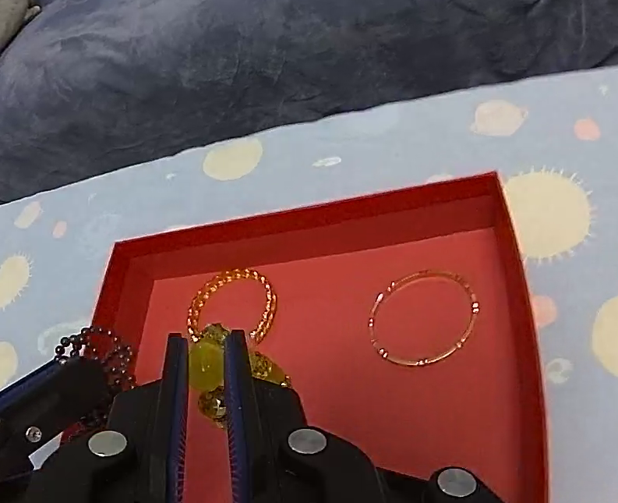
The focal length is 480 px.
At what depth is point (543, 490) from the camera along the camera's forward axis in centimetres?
15.2

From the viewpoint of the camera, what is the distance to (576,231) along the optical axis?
25.5 cm

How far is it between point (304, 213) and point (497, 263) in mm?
114

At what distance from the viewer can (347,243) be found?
0.948 ft

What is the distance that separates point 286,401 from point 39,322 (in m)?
0.339

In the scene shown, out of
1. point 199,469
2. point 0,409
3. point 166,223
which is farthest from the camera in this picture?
point 166,223

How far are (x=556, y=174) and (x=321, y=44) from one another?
20.70 inches

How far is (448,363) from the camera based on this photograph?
24.1 cm

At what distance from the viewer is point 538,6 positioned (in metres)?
0.635

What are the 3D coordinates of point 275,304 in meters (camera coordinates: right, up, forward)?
(-0.020, -0.032, 0.292)

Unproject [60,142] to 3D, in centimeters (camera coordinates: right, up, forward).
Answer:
(-48.7, 21.8, 85.0)

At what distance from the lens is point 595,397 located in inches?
8.07

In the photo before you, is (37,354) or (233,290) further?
(37,354)

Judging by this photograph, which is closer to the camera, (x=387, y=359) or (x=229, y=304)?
(x=387, y=359)

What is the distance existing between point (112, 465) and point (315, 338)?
20.8 cm

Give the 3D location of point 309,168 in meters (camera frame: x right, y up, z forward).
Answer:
(0.001, 0.060, 0.350)

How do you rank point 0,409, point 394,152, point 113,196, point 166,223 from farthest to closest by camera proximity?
1. point 113,196
2. point 166,223
3. point 394,152
4. point 0,409

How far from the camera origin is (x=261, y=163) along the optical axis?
370 millimetres

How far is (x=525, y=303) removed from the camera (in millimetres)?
196

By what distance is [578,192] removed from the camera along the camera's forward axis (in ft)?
0.874

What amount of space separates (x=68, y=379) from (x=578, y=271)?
0.254m

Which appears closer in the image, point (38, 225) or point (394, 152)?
point (394, 152)

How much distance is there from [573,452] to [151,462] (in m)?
0.208
